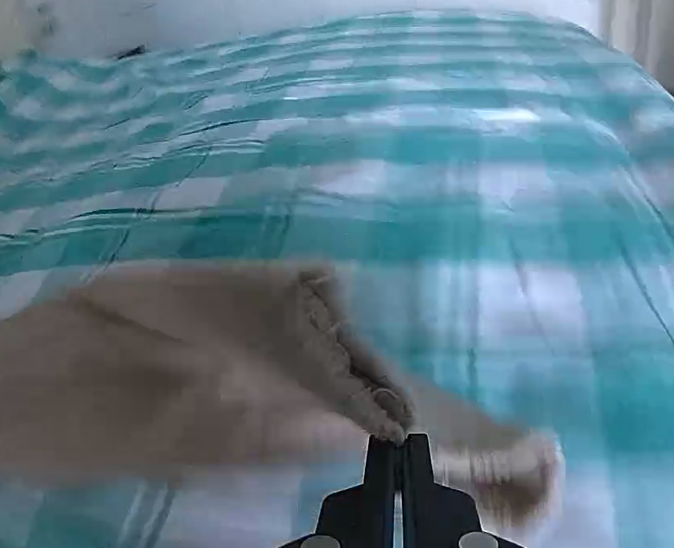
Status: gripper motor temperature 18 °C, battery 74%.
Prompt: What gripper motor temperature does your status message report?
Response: 18 °C

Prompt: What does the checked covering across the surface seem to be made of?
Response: It seems to be made of woven fabric.

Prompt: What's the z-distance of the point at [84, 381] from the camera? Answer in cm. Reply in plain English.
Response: The point at [84, 381] is at a depth of 34.1 cm.

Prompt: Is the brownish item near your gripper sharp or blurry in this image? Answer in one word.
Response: Blurry

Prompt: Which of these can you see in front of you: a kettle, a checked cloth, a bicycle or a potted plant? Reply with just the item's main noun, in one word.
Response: Cloth

